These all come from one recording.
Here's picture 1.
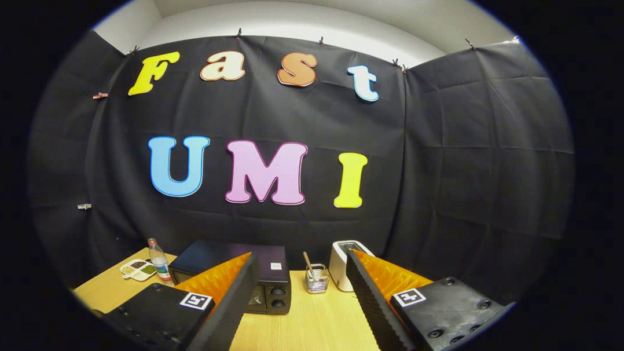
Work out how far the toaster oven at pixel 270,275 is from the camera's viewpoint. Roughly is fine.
About 17 in
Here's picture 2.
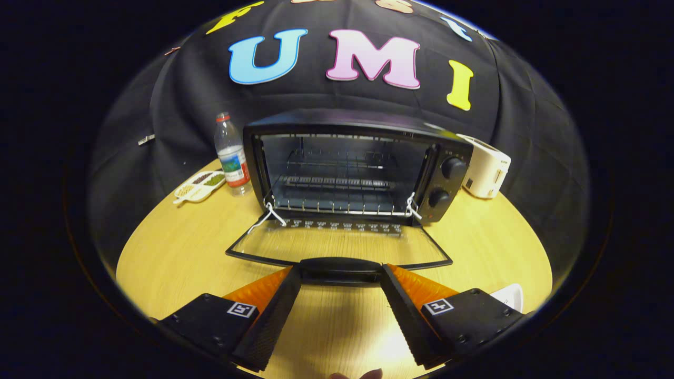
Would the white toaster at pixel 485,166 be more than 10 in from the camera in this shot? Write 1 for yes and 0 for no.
1
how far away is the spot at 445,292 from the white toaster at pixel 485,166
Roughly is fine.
About 19 in
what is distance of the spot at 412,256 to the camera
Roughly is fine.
About 10 in
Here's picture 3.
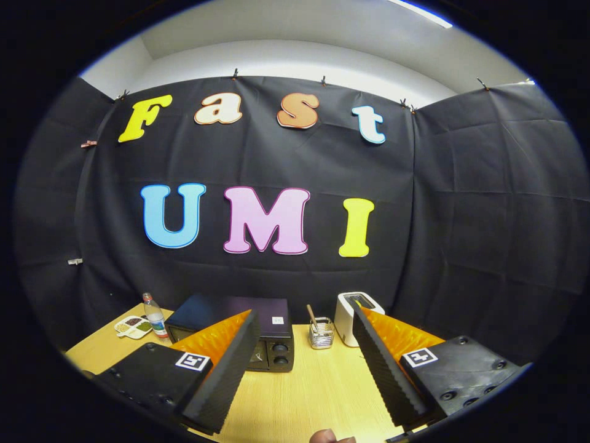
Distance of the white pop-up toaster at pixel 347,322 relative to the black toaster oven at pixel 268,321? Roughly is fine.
About 11 in
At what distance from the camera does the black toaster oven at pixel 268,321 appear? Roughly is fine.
About 19 in
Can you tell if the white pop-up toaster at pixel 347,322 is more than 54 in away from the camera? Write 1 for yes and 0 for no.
0
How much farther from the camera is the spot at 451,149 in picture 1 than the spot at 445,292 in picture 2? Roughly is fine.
37 in
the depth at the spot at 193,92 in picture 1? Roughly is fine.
About 32 in
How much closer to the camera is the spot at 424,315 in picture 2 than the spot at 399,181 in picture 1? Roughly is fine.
46 in
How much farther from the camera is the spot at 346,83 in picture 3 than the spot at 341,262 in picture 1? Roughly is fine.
25 in
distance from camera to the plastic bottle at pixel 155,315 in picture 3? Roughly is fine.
About 19 in
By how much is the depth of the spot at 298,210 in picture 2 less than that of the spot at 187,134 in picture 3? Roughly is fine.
24 in
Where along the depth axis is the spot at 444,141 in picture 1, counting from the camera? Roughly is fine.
About 42 in
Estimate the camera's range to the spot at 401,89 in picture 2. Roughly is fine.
About 20 in
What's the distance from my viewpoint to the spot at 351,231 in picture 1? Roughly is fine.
About 41 in
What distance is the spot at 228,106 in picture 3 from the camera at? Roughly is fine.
About 38 in
